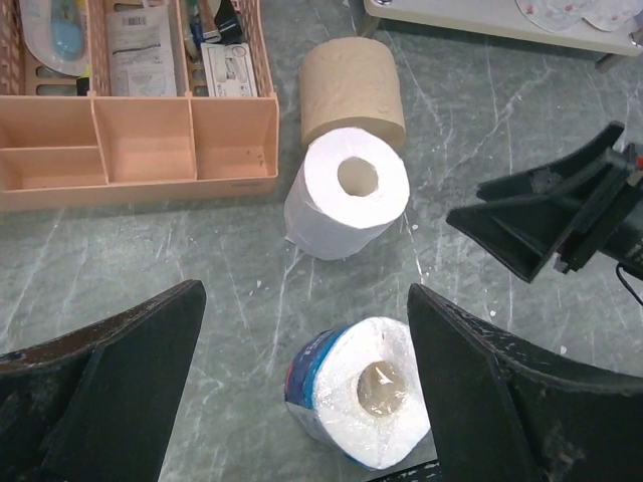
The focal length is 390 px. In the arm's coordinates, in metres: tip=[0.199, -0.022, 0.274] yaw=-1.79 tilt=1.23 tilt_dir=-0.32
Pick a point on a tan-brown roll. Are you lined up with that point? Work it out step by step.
Tan-brown roll: pixel (349, 82)
Where the gripper would land if lowered vertically: (252, 350)
Offset right in the image: about 0.072 m
Offset up in the image: about 0.260 m
Image right, in the arm's axes = (cos(yaw), sin(yaw)) = (cos(-1.79), sin(-1.79)) = (-0.217, -0.976)
Image up, in the arm's axes = (-sin(yaw), cos(yaw)) = (0.976, -0.217)
Move = offset right * image right + offset up * image up = 0.072 * (-0.217, -0.976) + 0.260 * (0.976, -0.217) = (0.238, -0.127) m
New position = tip + move = (0.199, -0.022) + (0.238, -0.127) = (0.437, -0.149) m
Length of the move = sqrt(0.238^2 + (-0.127)^2) = 0.270 m
Lined up (within 0.02 m)? 0.270 >= 0.02, so no
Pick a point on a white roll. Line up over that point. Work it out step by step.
White roll: pixel (349, 191)
Where the gripper would land if lowered vertically: (252, 350)
Offset right in the image: about 0.075 m
Offset up in the image: about 0.145 m
Image right, in the arm's axes = (cos(yaw), sin(yaw)) = (cos(-1.79), sin(-1.79)) = (-0.217, -0.976)
Image up, in the arm's axes = (-sin(yaw), cos(yaw)) = (0.976, -0.217)
Move = offset right * image right + offset up * image up = 0.075 * (-0.217, -0.976) + 0.145 * (0.976, -0.217) = (0.125, -0.105) m
New position = tip + move = (0.199, -0.022) + (0.125, -0.105) = (0.324, -0.127) m
Length of the move = sqrt(0.125^2 + (-0.105)^2) = 0.163 m
Lined up to begin with (within 0.02 m)? 0.163 >= 0.02, so no
